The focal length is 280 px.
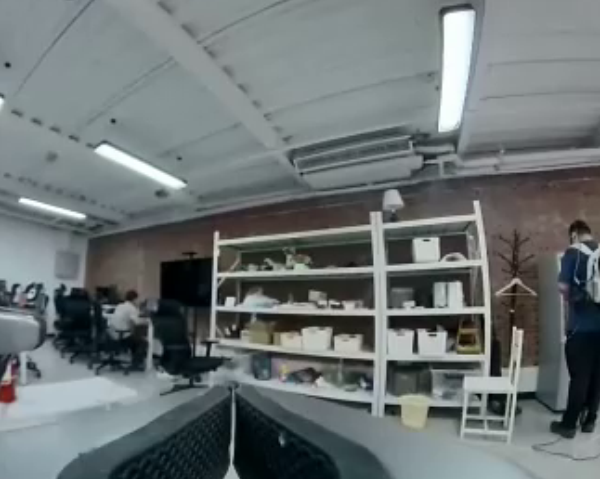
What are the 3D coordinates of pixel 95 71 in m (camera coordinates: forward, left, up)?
(1.705, 1.563, 1.413)

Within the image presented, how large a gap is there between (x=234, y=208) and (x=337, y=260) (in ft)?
5.81

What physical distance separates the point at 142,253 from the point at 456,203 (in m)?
5.09

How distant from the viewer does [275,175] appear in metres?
3.96

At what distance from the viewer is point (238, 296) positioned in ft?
12.41

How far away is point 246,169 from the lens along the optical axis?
375.0 centimetres

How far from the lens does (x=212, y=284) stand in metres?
3.36

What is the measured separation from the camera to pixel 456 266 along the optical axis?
2.57 m

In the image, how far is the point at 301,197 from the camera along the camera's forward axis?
152.58 inches

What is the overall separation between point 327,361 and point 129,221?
4.61m

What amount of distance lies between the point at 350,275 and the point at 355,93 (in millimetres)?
1876

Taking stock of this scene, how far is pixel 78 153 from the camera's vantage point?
8.870ft

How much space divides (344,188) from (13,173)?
4923 millimetres

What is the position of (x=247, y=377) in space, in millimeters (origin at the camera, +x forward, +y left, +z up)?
(3020, 555, -1613)

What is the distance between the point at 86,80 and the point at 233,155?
73.05 inches

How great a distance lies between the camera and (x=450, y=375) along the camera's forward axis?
2.37 meters

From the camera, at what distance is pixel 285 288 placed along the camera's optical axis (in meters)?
3.64

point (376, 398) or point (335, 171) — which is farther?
point (335, 171)

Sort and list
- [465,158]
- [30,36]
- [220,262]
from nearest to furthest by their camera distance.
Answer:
1. [30,36]
2. [465,158]
3. [220,262]

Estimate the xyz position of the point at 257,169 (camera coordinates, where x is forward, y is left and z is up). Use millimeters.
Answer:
(3769, 558, 955)

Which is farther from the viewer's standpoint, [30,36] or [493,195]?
[493,195]

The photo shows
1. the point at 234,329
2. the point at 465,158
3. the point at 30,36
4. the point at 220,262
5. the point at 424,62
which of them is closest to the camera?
the point at 30,36

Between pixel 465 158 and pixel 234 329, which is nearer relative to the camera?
pixel 465 158
